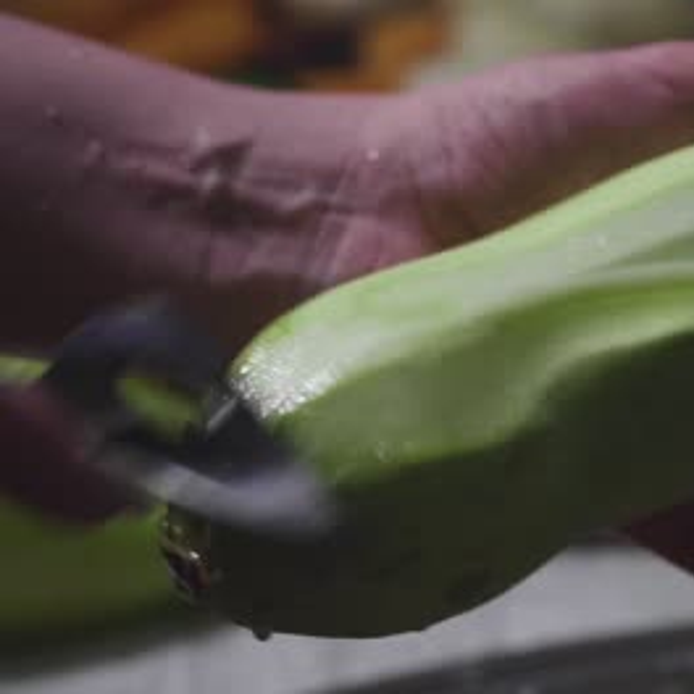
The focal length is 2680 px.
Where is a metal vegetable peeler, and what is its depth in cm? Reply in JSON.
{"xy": [206, 445], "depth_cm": 54.7}
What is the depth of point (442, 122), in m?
0.702
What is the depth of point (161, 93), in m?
0.696
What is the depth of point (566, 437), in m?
0.594
